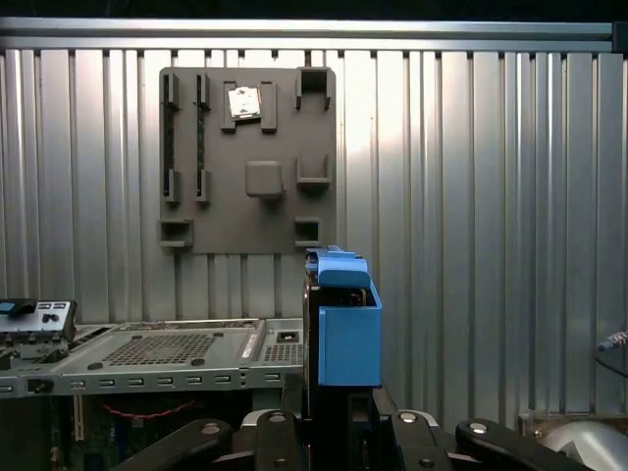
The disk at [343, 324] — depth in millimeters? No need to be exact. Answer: 117
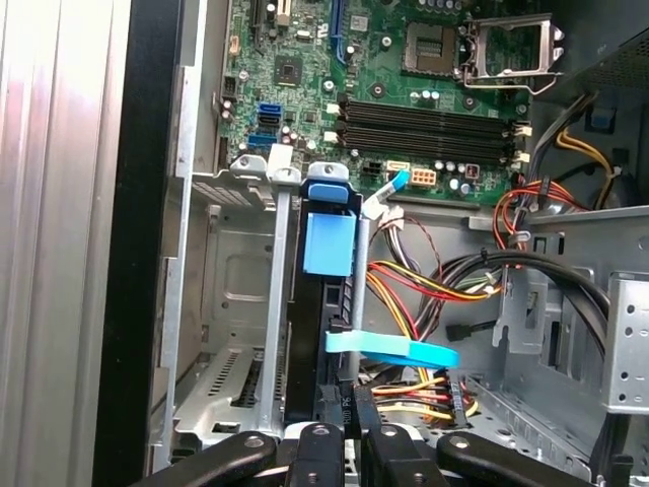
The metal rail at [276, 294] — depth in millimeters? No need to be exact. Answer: 176
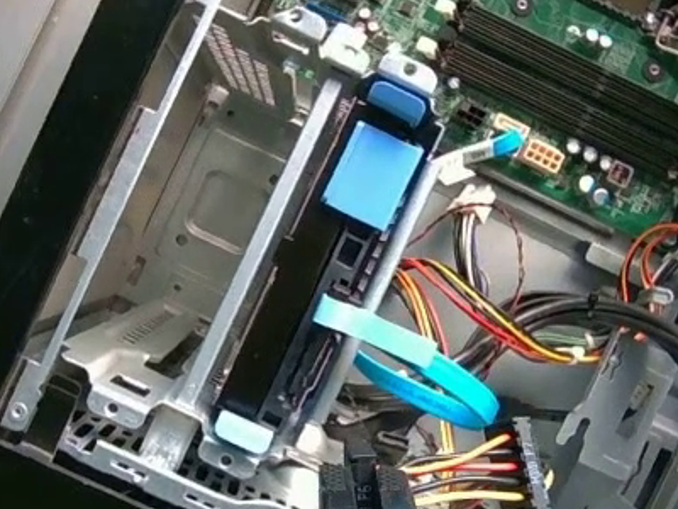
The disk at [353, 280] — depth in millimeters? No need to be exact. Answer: 200
